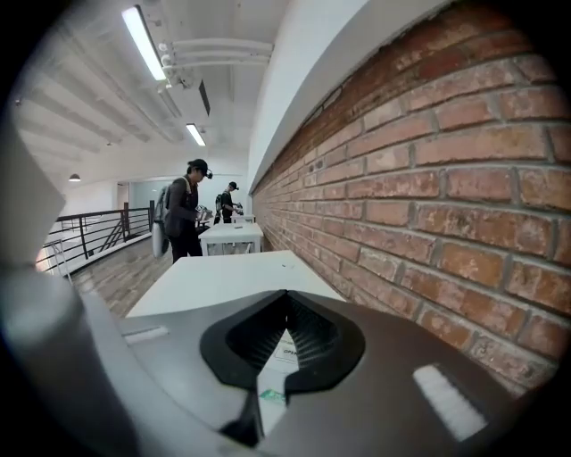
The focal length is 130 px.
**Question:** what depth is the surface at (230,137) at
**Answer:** 326.9 cm.

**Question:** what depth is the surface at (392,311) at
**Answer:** 21.2 cm.

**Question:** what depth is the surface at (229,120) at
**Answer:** 249.5 cm.

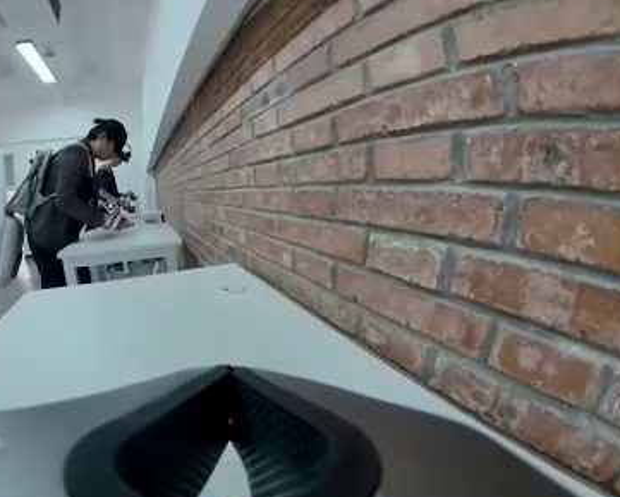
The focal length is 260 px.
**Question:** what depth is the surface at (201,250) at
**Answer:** 119.0 cm.

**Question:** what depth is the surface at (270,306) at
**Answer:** 48.6 cm.

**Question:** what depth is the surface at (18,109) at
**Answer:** 207.3 cm.

